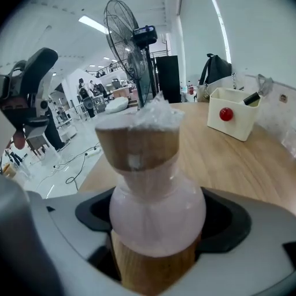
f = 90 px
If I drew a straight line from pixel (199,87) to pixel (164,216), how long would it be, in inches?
roughly 25.6 inches
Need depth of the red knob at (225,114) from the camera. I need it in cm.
roughly 13.9 centimetres
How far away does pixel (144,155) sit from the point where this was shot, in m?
roughly 0.073 metres
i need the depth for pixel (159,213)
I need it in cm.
roughly 6.3 centimetres
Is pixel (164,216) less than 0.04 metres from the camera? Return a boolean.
false
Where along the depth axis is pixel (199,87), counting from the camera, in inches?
roughly 16.8 inches
